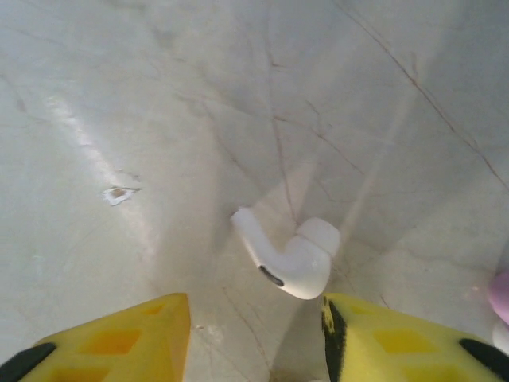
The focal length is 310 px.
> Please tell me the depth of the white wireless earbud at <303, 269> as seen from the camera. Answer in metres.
around 0.095 m
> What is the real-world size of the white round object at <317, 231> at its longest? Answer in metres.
around 0.013 m
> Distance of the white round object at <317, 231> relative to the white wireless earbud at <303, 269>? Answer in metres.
around 0.012 m
